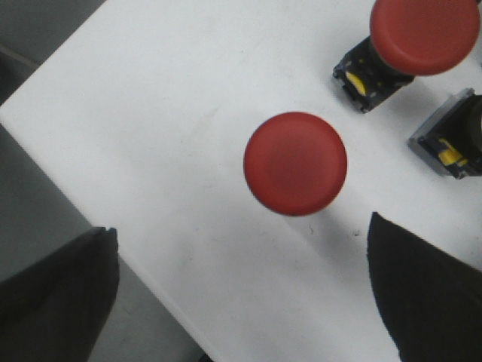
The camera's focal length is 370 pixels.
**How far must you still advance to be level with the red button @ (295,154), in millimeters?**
34 mm

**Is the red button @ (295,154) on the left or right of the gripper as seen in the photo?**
right

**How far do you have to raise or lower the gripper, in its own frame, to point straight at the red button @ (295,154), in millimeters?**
27 mm up

